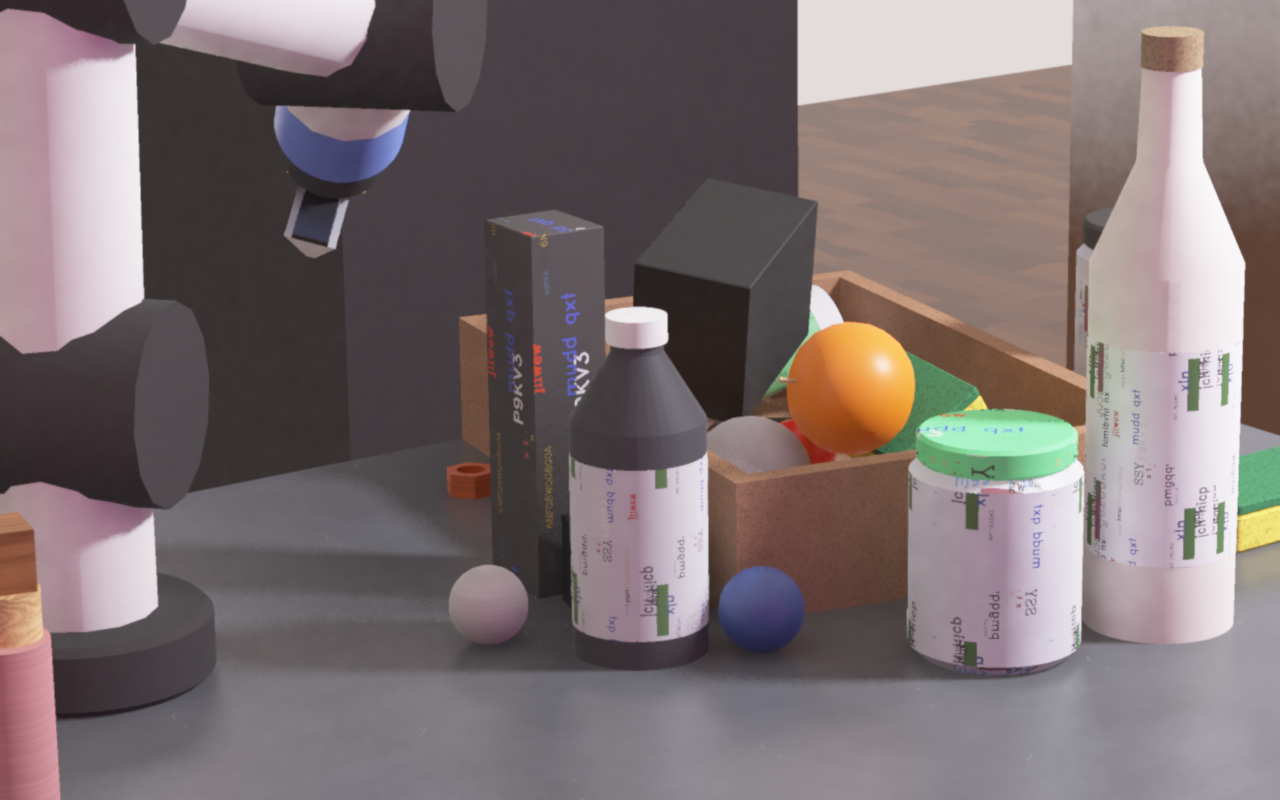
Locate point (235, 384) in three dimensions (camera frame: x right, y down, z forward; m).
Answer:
(-0.361, -0.014, 3.273)

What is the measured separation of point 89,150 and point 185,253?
161.5cm

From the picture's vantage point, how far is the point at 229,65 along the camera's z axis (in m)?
3.184

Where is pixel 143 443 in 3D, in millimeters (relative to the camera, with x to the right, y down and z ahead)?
(-233, 20, 1718)

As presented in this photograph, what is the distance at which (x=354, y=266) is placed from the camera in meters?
3.082

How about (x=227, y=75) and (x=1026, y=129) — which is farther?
(x=1026, y=129)

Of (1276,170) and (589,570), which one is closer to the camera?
(589,570)

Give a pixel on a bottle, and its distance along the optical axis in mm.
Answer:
[1163, 377], 1788 mm

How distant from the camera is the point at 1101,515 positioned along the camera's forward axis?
1.825m

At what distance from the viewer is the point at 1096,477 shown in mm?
1825

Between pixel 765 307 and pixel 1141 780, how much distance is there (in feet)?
1.585

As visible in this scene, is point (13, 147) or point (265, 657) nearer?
point (13, 147)

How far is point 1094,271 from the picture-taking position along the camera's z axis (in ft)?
5.915

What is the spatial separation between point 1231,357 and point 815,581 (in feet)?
0.794

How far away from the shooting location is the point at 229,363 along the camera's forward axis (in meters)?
3.276

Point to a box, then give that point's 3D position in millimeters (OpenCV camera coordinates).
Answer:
(732,291), at (51, -60, 2016)

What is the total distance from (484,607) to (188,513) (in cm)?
30.3

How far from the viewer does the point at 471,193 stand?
313.3 centimetres

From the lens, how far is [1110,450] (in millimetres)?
1812
